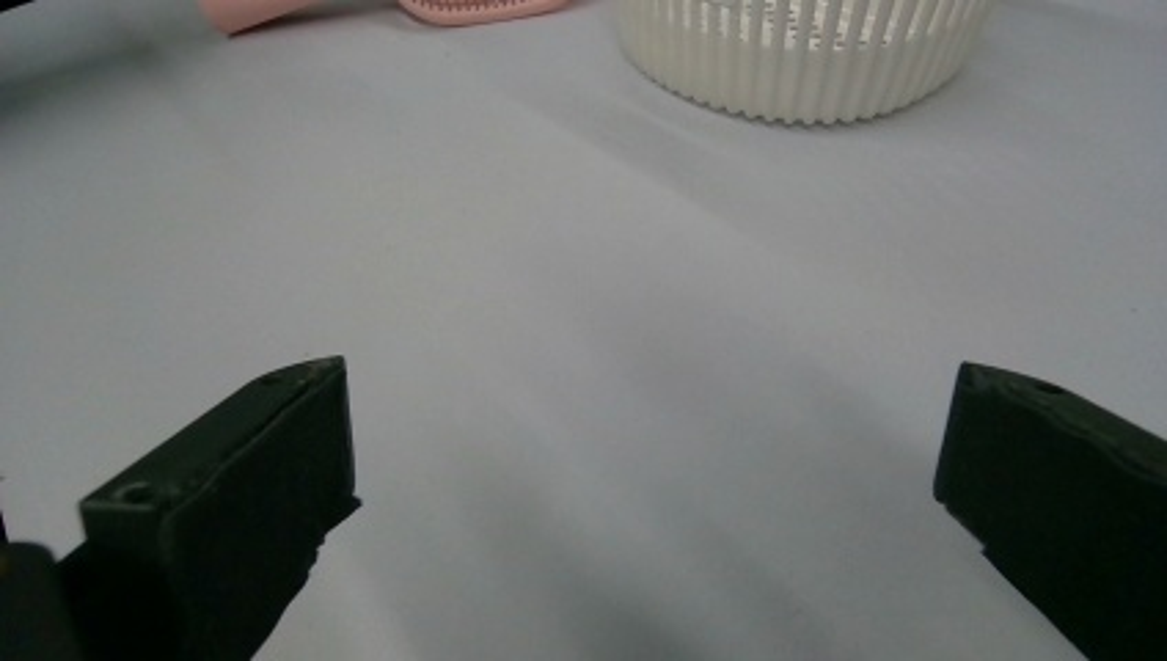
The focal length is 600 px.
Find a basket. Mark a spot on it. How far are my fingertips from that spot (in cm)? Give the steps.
Where the fingertips would meet: at (629, 365), depth ≈ 11.2 cm
Basket: at (791, 61), depth ≈ 20.5 cm
Forward = object depth - fingertip depth = 20.5 - 11.2 = 9.3 cm
Right of the fingertips ≈ 6.3 cm
Down from the fingertips ≈ -9.9 cm
Straight-line distance = √(forward² + right² + down²) = √(9.3² + 6.3² + (-9.9)²) = 15.0 cm
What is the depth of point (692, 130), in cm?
23.4
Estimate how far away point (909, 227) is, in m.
0.189
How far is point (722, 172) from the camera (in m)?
0.217
